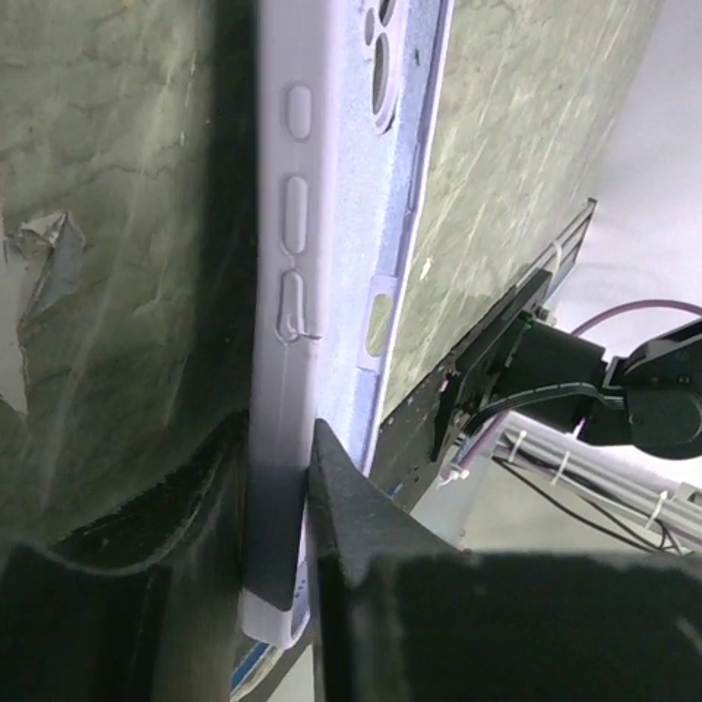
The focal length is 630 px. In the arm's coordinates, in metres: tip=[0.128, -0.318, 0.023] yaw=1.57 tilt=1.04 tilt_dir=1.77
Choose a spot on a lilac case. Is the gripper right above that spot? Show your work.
Lilac case: pixel (321, 277)
Going straight down, the gripper lands at: (236, 409)
Offset right in the image: about -0.009 m, ignoring height (the point only appears right of the landing spot because of the viewpoint)
Offset up in the image: about 0.053 m
Image right, in the arm's axes = (cos(yaw), sin(yaw)) = (cos(1.57), sin(1.57)) = (0.001, 1.000)
Image up, in the arm's axes = (-sin(yaw), cos(yaw)) = (-1.000, 0.001)
Move = offset right * image right + offset up * image up = -0.009 * (0.001, 1.000) + 0.053 * (-1.000, 0.001) = (-0.053, -0.009) m
Goal = tip + move = (0.128, -0.318) + (-0.053, -0.009) = (0.075, -0.327) m
Length of the move = sqrt((-0.053)^2 + (-0.009)^2) = 0.054 m
Lined up (within 0.02 m)? 0.054 >= 0.02, so no
